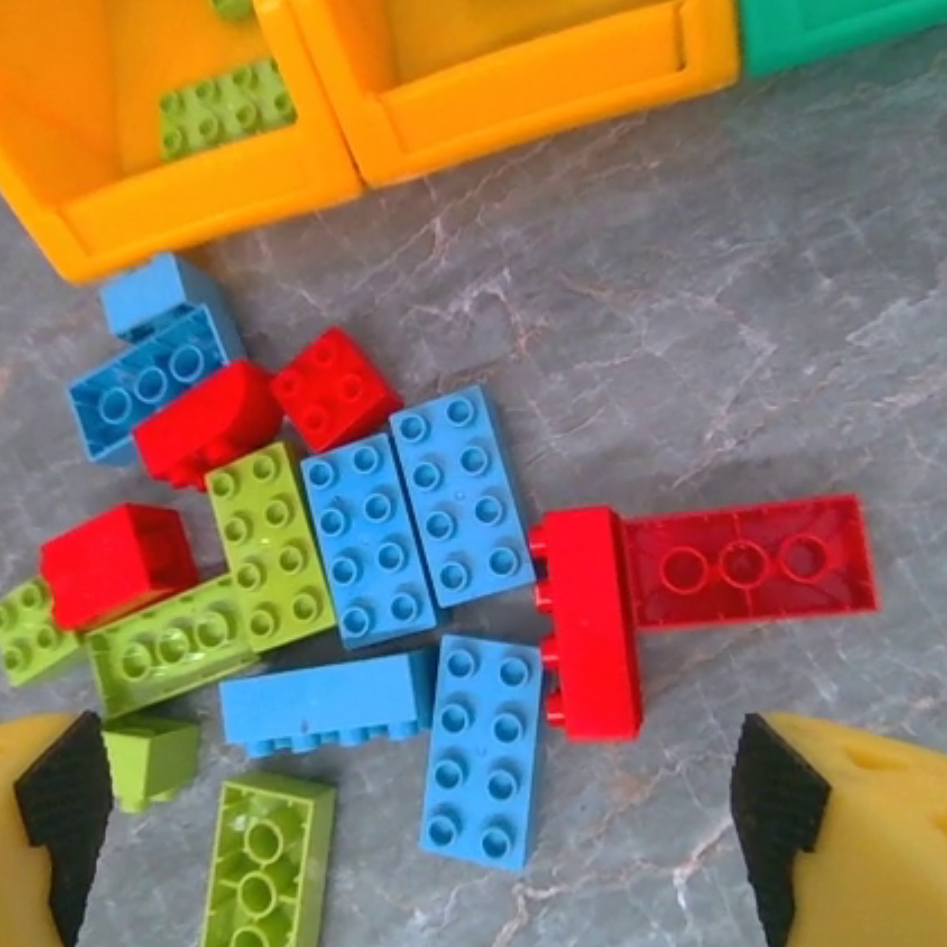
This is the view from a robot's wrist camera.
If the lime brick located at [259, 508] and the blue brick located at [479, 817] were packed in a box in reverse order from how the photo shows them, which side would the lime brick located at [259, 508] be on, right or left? Right.
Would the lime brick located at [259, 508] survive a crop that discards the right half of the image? Yes.
